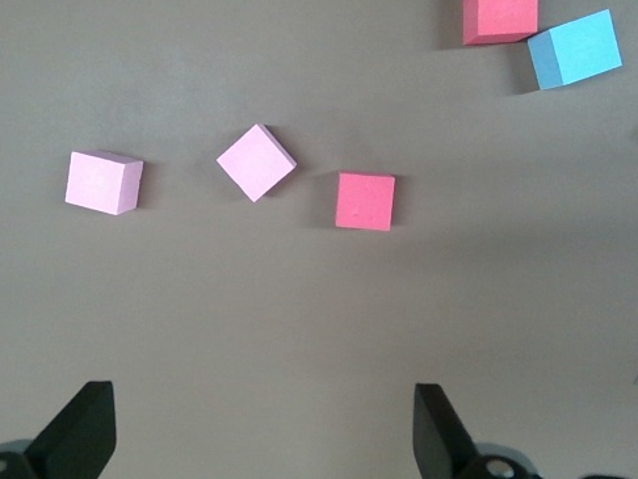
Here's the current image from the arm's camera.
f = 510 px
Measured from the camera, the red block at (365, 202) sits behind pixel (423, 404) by 16.5 inches.
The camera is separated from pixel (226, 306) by 25.8 inches.
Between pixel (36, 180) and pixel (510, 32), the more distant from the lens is pixel (36, 180).
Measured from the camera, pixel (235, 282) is 25.5 inches away.
